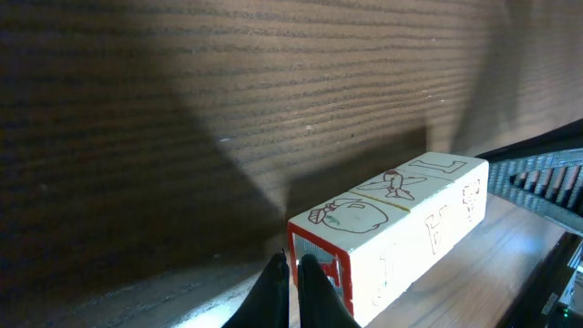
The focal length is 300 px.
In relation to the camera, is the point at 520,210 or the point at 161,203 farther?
the point at 520,210

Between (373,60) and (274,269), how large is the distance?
8.7 cm

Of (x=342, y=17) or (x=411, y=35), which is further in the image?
(x=411, y=35)

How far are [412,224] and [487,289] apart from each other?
23.7 cm

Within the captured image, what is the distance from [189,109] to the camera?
7.6cm

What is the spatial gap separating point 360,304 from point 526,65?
24.0 cm

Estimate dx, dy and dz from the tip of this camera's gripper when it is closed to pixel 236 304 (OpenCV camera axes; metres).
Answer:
(-0.018, 0.012, 0.001)

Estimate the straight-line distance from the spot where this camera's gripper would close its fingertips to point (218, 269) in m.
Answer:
0.023

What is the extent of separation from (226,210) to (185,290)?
0.083ft

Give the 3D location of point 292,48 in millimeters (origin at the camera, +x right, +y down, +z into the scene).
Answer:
(0, -36, 92)

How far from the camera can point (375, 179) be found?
0.124m

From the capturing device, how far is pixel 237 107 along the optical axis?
8.4 cm

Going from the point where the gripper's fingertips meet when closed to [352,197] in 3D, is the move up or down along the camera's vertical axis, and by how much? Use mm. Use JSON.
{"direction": "up", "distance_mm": 21}

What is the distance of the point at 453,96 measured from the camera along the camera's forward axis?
0.529 ft

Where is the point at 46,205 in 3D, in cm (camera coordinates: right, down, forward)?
(-5.2, 0.9, 6.2)

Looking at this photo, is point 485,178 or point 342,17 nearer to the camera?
point 342,17

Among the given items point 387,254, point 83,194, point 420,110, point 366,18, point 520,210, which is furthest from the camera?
point 520,210

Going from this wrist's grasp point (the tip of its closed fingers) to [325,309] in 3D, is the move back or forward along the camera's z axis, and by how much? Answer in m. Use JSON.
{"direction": "back", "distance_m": 0.035}

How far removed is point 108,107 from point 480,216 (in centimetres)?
14.1

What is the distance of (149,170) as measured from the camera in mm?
73

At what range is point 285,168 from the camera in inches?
3.89

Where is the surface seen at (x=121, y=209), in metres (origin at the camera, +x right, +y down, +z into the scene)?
(-0.041, 0.011, 0.071)

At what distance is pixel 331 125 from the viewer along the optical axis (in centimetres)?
10.8

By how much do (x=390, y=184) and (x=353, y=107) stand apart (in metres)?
0.034

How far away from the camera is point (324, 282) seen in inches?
2.84

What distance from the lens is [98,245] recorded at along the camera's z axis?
0.069m

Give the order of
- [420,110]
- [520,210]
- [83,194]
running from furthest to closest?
[520,210] > [420,110] > [83,194]
